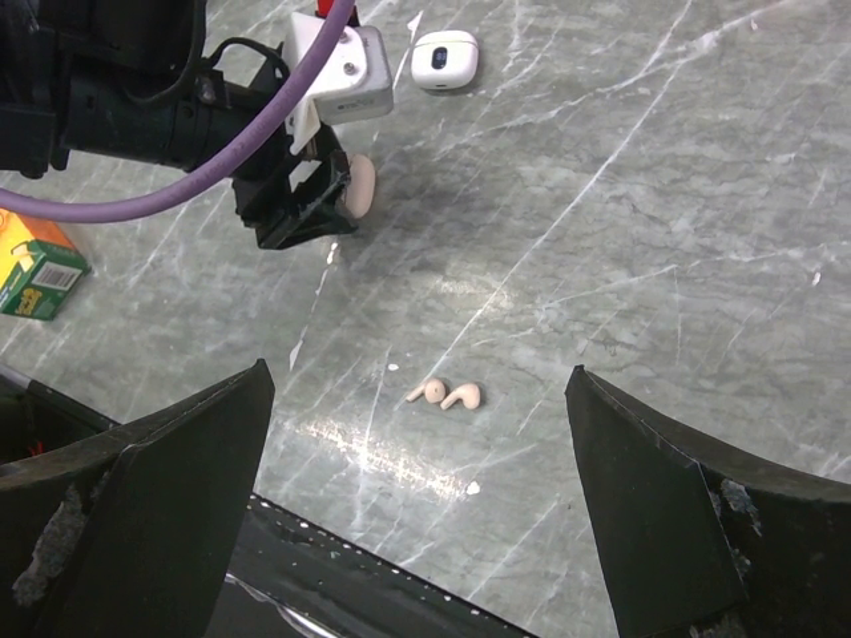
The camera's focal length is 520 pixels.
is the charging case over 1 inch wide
yes
